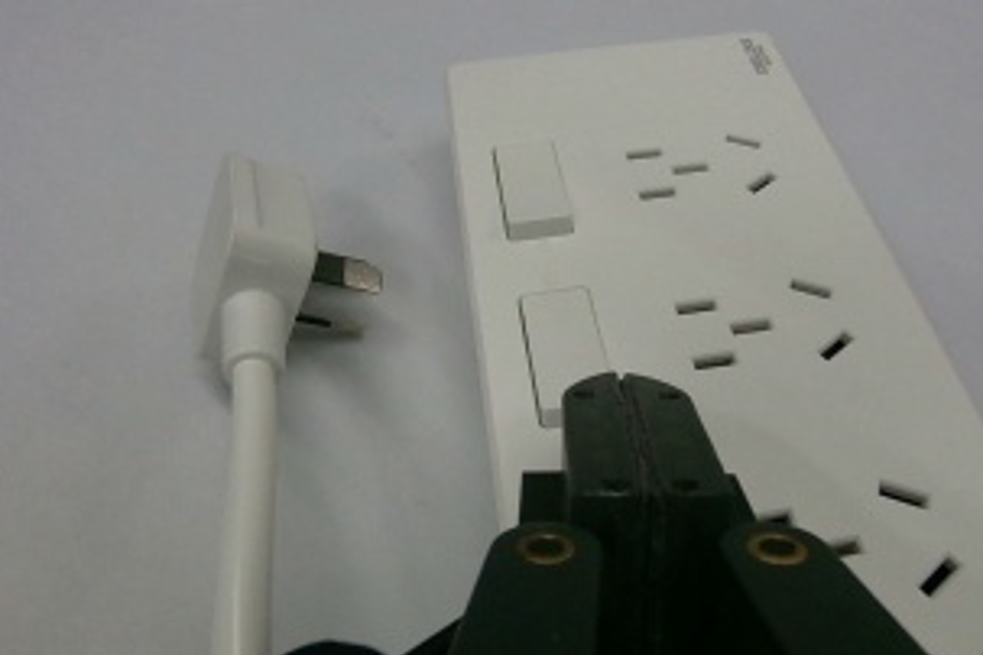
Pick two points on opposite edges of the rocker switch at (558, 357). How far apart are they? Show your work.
True size ≈ 1.3 cm
Edge pixels: (532, 362), (602, 350)
Size in pixels = √((602 − 532)² + (362 − 350)²) = 71 px
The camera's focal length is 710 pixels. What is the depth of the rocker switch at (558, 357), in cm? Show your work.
Depth = focal length × true size / size in pixels = 710 × 1.3 / 71 = 13.0 cm
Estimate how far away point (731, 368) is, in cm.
12.8
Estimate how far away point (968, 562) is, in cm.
10.8
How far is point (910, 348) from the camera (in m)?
0.129
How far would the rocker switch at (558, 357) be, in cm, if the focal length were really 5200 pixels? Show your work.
Depth = focal length × true size / size in pixels = 5200 × 1.3 / 71 = 95.2 cm
